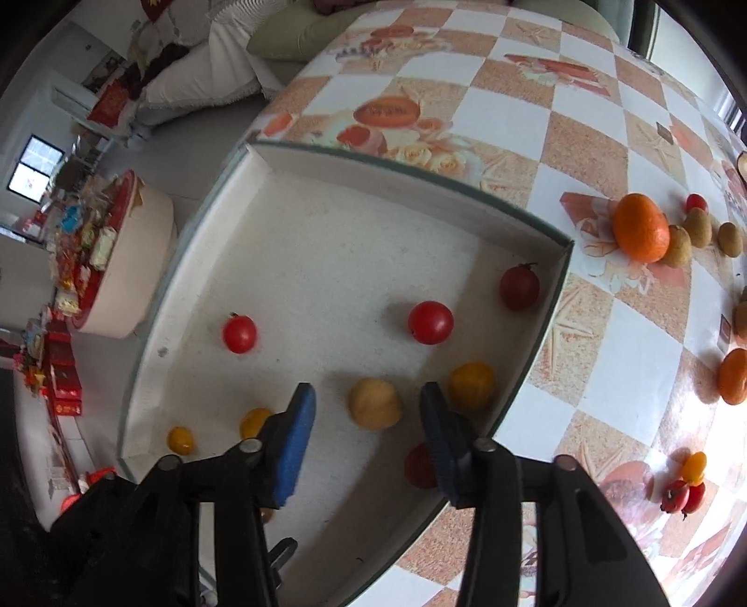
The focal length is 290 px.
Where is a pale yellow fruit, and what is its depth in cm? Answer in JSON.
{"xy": [374, 404], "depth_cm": 11.7}
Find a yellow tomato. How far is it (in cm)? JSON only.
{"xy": [472, 386], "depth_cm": 11.1}
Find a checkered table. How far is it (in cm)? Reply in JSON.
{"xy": [583, 336], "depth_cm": 11.5}
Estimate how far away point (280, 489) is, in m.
0.06
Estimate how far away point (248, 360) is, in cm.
16.4
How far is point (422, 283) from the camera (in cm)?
14.2
